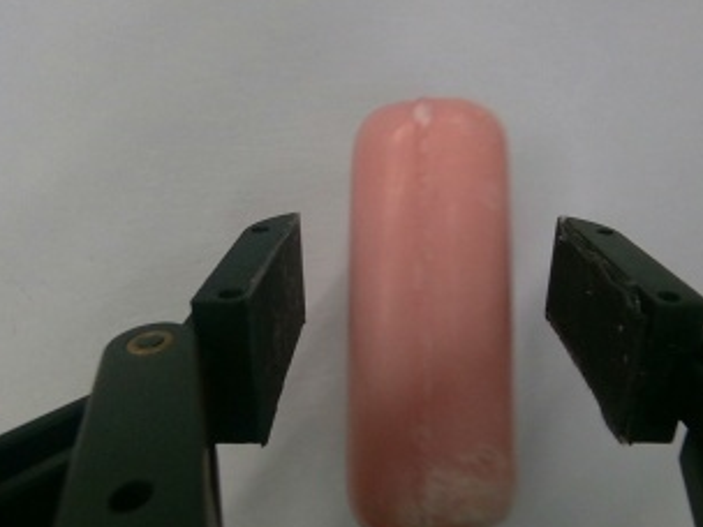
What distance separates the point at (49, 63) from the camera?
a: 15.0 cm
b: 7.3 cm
a

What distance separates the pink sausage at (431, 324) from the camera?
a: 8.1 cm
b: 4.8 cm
a

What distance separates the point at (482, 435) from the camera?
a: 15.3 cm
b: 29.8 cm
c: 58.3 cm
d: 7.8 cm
d

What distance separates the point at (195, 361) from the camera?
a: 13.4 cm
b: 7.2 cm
b

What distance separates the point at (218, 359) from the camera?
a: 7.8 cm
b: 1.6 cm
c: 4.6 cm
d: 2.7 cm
a

